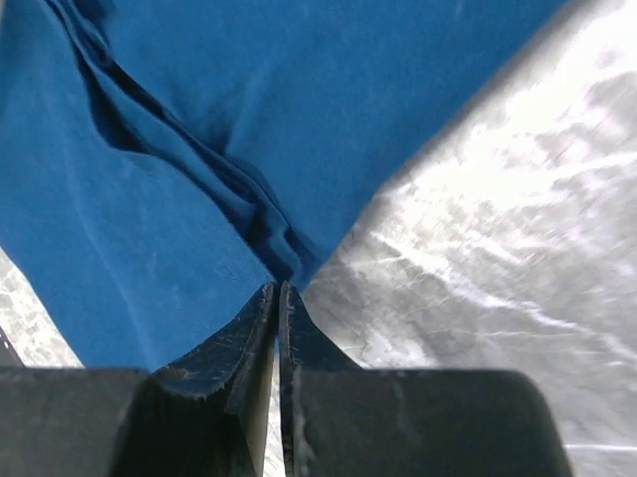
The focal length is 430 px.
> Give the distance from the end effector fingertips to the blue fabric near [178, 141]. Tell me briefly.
3.3 inches from the fingertips.
